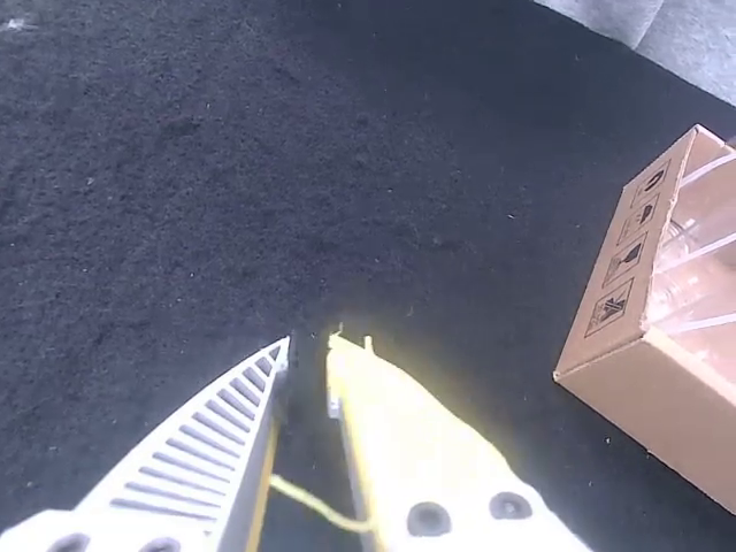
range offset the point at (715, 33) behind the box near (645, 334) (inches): 7.9
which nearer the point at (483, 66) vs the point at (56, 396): point at (56, 396)
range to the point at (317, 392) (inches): 7.5
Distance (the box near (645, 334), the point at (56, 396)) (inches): 7.7
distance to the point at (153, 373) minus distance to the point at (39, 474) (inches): 0.9
